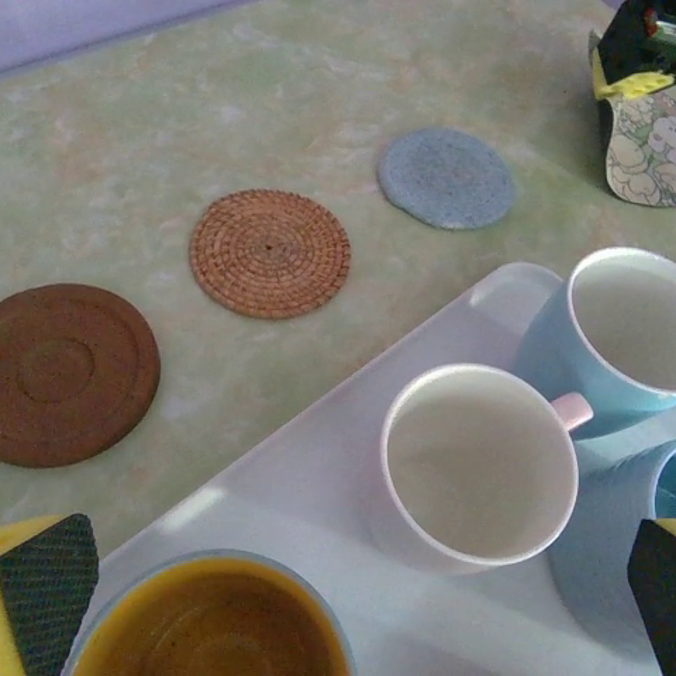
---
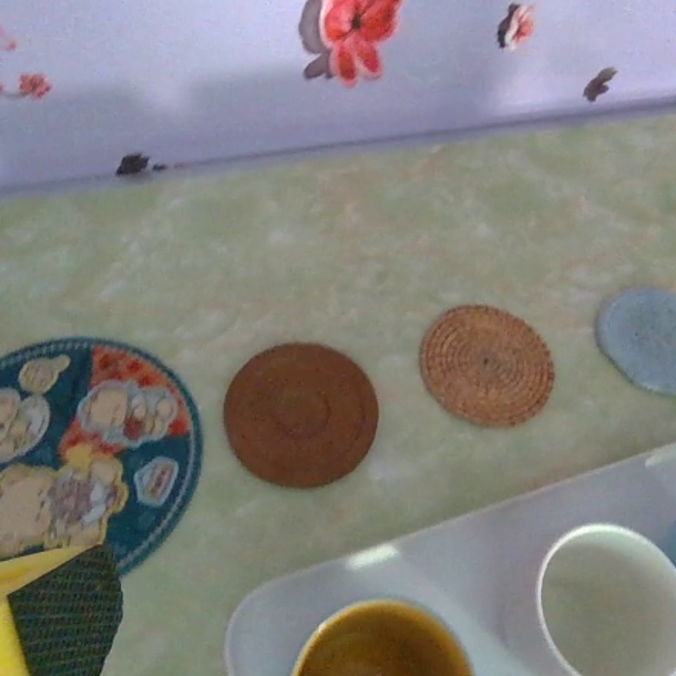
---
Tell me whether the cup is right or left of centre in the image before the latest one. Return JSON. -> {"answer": "left"}
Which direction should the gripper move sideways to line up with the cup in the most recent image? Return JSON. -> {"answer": "right"}
